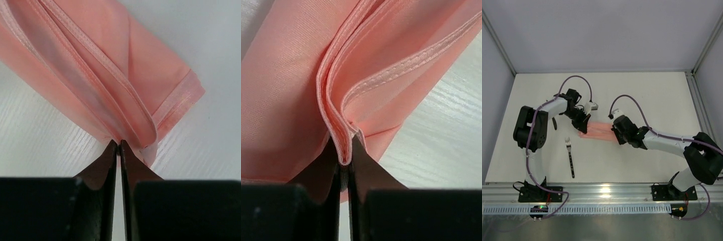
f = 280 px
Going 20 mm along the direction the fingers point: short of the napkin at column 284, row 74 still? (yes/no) no
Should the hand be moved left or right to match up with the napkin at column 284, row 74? left
